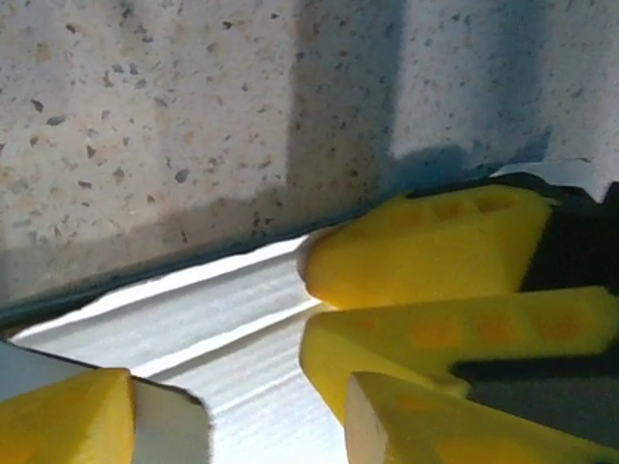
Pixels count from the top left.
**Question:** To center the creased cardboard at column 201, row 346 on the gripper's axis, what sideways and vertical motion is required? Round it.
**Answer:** left: 1 cm, then down: 3 cm

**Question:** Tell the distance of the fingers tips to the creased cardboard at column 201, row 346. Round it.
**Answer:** 5 cm

